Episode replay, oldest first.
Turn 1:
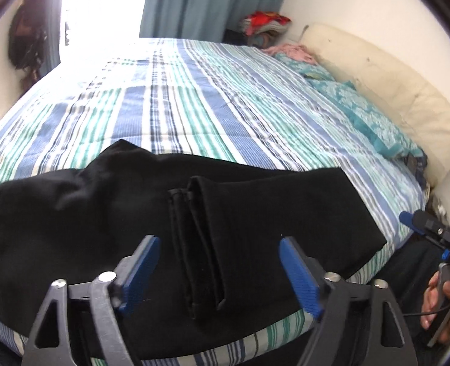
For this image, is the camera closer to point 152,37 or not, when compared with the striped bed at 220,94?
no
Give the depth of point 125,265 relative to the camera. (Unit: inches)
2.8
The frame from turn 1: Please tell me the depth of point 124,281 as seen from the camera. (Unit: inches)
2.4
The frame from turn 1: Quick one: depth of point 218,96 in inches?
18.4
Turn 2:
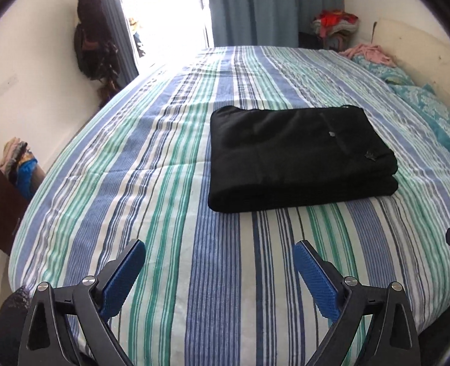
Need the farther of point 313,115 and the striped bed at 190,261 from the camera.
point 313,115
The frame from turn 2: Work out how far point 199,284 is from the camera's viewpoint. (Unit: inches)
6.7
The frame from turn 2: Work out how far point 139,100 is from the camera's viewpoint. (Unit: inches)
22.6
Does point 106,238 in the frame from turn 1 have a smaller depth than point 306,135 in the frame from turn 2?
yes
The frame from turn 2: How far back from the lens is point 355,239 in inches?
7.2
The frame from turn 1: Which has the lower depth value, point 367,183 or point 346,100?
point 367,183
